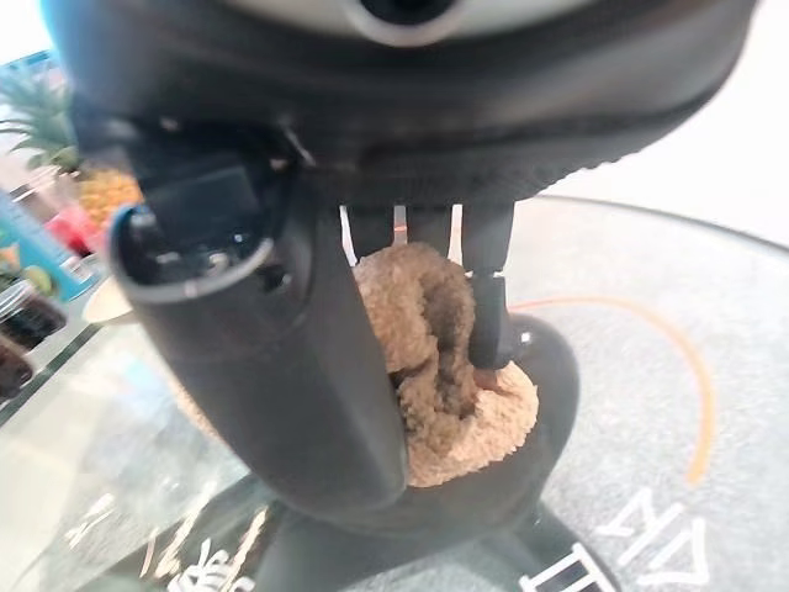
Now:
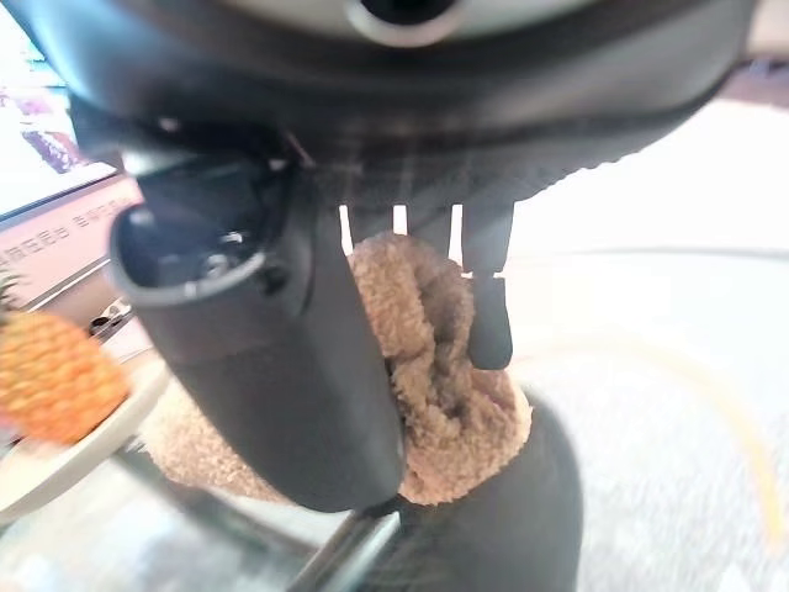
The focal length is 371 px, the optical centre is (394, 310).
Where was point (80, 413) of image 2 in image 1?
hidden
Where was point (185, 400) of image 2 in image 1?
hidden
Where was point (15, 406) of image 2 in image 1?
hidden
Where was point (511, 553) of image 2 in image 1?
hidden
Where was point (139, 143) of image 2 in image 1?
on the gripper
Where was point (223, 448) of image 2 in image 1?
hidden
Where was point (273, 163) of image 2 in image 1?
on the gripper
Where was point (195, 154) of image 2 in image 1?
on the gripper
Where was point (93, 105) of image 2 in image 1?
on the gripper
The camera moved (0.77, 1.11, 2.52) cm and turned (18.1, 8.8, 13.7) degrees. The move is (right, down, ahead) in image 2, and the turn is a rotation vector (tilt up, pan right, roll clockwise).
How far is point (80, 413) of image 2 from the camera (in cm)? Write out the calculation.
In image 1: hidden, so can't triangulate
Depth ~ 30.5 cm
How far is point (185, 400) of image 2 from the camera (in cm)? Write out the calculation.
In image 1: hidden, so can't triangulate
Depth ~ 14.4 cm
